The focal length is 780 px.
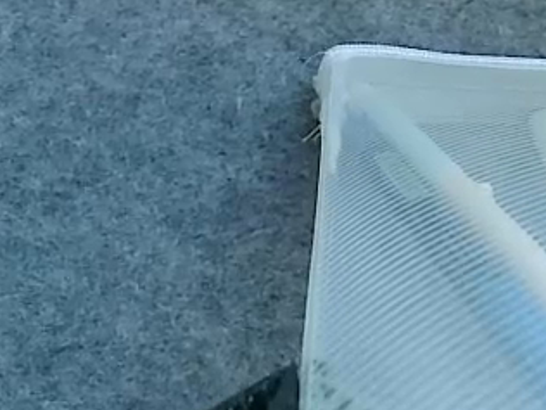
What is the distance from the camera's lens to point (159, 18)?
0.955 feet

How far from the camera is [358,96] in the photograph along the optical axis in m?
0.265

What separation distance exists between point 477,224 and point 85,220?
129mm

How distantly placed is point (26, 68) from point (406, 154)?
138 millimetres

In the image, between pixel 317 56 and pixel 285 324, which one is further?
pixel 317 56

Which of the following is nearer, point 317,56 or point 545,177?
point 545,177

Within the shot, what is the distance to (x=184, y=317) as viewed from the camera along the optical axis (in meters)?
0.255

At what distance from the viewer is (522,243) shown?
0.230 metres

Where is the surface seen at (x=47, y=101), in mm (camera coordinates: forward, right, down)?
(284, -78, -36)

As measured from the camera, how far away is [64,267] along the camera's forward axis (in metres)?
0.263

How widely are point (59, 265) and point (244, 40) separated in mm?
101

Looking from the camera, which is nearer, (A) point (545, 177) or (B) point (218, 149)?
(A) point (545, 177)

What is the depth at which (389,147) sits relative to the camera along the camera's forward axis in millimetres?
254

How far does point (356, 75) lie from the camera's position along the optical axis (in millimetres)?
267

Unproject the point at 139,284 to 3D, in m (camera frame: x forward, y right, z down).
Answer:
(0.259, -0.044, 0.026)

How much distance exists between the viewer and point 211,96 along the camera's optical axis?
11.00 inches

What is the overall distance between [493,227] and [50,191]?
147 mm

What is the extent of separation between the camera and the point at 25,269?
26.4cm

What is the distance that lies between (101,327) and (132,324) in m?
0.010

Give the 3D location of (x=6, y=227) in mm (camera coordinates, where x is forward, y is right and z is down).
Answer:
(269, -89, 8)
